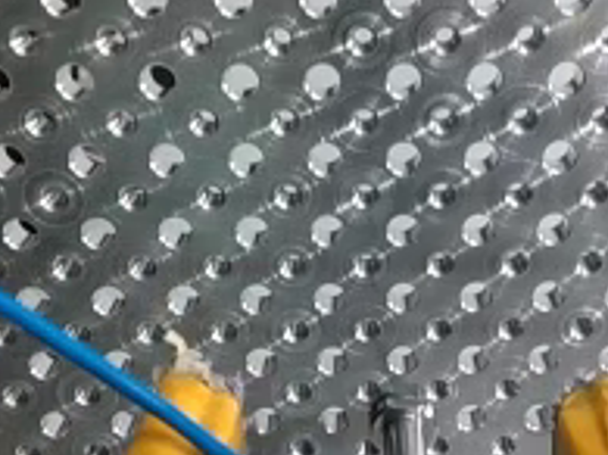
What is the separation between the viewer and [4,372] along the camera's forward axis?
0.272 metres

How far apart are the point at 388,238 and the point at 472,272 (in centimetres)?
2.5

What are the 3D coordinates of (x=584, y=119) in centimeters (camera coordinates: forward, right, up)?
(23.2, 7.0, 2.7)

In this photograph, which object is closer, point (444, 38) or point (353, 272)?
point (444, 38)

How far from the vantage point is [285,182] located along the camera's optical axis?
0.800ft

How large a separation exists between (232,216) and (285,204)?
14 millimetres

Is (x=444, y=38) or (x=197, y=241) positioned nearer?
(x=444, y=38)

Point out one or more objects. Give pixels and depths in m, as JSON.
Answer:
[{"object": "thin post", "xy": [400, 444], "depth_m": 0.254}]

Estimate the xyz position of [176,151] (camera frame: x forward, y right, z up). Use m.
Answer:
(0.243, -0.032, 0.019)

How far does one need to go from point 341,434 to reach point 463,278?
2.41 inches

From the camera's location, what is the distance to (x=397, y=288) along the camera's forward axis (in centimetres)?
25.4

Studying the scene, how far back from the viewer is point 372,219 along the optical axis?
0.809 feet

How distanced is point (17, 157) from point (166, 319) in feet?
0.188

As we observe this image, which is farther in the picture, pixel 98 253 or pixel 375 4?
pixel 98 253

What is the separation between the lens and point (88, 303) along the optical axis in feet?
0.857

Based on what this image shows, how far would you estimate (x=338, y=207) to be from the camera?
246mm

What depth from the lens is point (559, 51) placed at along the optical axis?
0.225 metres

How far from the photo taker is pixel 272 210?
0.247 m
